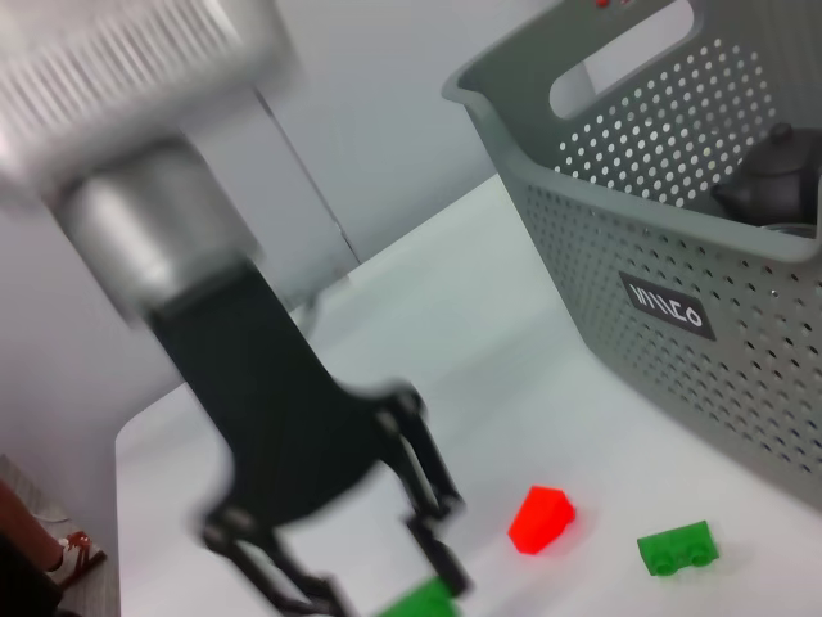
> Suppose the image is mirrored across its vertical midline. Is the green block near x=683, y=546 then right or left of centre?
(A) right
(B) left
(B)
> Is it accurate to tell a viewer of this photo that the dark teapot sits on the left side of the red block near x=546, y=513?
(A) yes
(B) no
(B)
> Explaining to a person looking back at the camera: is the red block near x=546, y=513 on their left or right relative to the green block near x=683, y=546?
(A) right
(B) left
(A)
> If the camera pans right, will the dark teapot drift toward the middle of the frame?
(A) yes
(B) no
(A)
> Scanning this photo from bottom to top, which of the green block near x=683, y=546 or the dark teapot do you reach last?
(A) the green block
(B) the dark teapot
(B)
